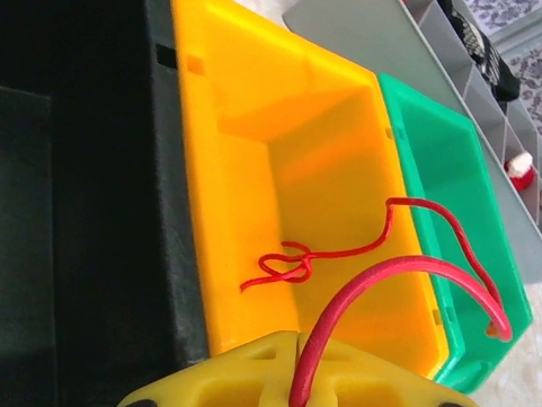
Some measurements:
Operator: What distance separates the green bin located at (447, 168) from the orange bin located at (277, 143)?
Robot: 13.1 cm
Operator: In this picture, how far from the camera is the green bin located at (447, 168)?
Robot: 31.0 cm
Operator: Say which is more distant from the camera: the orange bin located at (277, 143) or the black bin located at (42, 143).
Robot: the orange bin
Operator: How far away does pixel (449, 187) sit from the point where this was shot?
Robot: 31.0 cm
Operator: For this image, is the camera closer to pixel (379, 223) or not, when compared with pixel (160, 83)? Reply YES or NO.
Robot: NO
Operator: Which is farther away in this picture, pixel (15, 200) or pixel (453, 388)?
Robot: pixel (453, 388)
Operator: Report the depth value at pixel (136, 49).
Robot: 13.6 cm
